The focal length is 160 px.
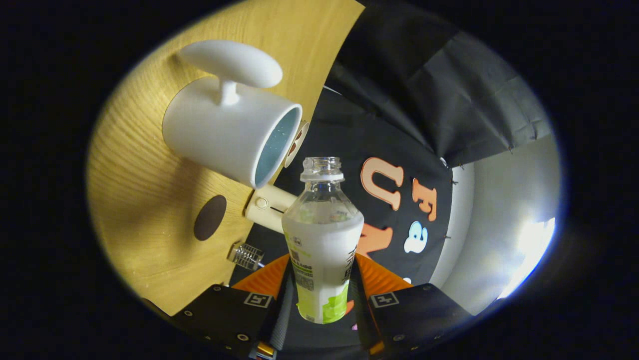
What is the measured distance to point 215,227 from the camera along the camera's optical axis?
0.256 m

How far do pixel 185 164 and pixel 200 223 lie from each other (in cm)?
12.9

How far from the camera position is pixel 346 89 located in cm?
87.8

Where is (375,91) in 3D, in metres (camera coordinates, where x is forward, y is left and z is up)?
(0.832, -0.326, 0.689)

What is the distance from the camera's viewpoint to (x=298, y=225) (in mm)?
93

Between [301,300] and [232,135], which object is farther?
[301,300]

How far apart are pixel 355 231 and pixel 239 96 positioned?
12.2 centimetres

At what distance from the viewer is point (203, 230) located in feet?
0.705

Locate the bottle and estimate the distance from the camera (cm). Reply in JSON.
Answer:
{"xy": [323, 245], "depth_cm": 9.2}

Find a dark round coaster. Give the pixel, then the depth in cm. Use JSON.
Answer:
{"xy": [209, 217], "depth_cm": 22.4}

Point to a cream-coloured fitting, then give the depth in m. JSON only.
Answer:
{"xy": [267, 205], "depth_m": 0.389}

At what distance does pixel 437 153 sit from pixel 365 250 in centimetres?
121.7

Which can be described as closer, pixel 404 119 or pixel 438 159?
pixel 404 119

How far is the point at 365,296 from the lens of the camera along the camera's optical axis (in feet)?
0.240

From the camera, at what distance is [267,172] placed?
0.436ft

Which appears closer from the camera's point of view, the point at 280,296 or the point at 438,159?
the point at 280,296

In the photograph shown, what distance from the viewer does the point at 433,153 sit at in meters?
1.235

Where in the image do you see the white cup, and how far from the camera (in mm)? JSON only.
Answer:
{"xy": [219, 135], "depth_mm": 76}

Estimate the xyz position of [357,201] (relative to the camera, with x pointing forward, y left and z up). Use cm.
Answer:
(78.4, -16.6, -8.2)

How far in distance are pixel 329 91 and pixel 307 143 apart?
1.820 ft

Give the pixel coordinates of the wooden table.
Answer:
[145, 199]

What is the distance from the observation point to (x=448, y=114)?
77.2cm

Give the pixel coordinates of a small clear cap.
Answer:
(245,255)
